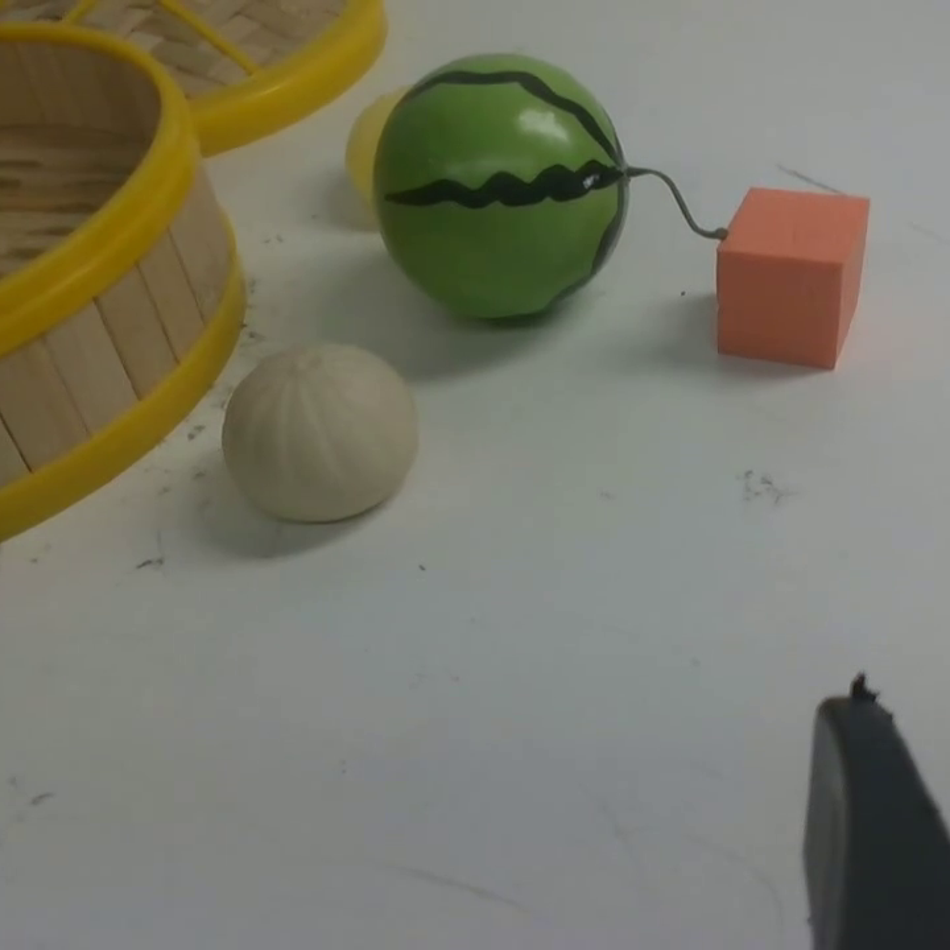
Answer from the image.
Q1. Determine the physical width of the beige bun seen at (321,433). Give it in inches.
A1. Close to 2.0 in.

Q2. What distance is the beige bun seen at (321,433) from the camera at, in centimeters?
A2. Approximately 29.9 cm.

